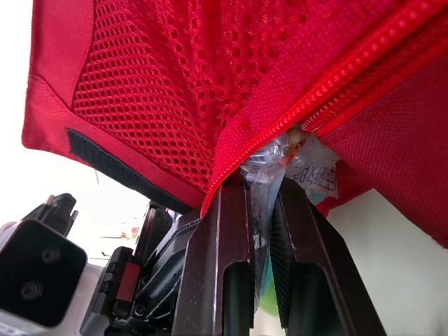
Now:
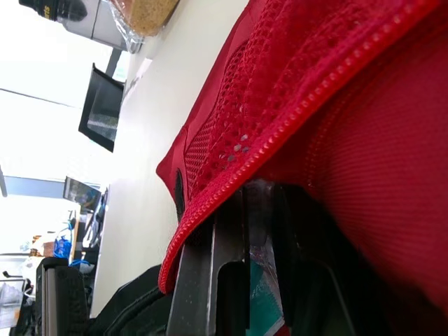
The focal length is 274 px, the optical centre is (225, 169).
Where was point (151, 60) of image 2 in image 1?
hidden
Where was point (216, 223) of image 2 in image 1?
on the gripper
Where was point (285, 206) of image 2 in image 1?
on the gripper
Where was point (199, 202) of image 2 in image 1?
on the gripper
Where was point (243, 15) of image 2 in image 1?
out of view
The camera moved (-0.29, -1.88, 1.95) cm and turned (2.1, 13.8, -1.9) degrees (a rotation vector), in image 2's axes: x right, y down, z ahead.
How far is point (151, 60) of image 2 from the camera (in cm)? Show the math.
Same point in image 1: hidden, so can't triangulate
Depth ≈ 44.3 cm
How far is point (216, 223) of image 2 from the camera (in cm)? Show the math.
Same point in image 1: it moves with the camera, so can't triangulate
Depth ≈ 6.5 cm
